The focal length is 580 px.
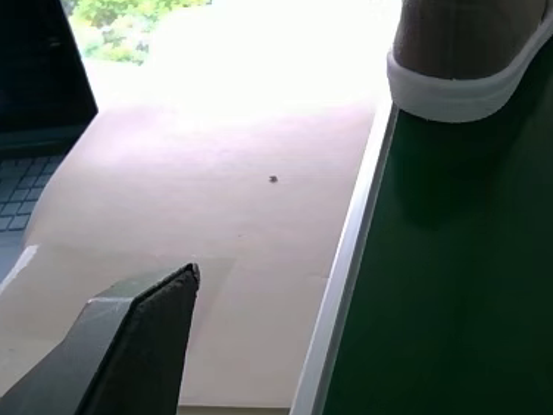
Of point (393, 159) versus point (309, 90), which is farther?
point (309, 90)

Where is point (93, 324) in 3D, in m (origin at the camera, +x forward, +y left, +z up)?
(0.076, 0.023, -0.015)

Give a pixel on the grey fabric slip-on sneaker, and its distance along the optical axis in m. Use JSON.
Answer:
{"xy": [484, 5], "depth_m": 0.205}

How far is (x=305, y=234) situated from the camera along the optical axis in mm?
322

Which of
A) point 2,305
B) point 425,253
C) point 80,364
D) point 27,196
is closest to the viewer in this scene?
point 80,364

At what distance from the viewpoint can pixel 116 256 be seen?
1.103 ft

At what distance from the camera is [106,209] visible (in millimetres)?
375

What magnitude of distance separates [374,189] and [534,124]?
7.3 centimetres

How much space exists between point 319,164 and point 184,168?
0.298ft

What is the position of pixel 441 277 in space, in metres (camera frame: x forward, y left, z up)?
(0.177, -0.052, -0.022)

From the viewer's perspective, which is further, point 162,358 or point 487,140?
point 487,140

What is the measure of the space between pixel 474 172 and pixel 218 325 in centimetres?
14.1

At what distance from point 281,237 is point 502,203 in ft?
0.48

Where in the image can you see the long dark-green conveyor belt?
[491, 389]

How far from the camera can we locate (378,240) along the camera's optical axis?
19.5 centimetres

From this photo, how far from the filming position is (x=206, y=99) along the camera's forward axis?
0.47 metres

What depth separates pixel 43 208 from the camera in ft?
1.28

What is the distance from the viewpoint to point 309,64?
487 millimetres

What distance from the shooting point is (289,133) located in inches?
16.03
